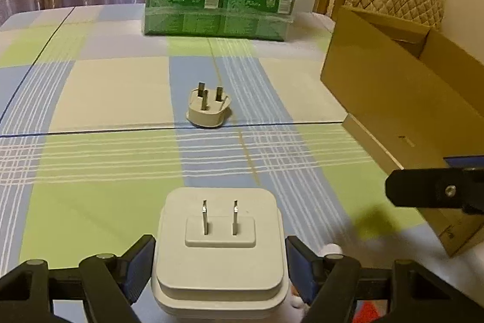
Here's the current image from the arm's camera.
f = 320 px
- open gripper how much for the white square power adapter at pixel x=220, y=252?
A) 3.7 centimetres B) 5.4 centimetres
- B)
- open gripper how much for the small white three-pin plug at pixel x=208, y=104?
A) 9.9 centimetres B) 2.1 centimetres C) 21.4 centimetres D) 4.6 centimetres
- D)
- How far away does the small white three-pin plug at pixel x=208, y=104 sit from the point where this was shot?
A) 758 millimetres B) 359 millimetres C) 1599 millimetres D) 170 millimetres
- B)
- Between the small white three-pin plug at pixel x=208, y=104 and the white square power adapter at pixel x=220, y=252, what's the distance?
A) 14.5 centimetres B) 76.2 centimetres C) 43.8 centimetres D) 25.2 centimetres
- D)
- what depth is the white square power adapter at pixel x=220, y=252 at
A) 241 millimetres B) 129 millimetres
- B)
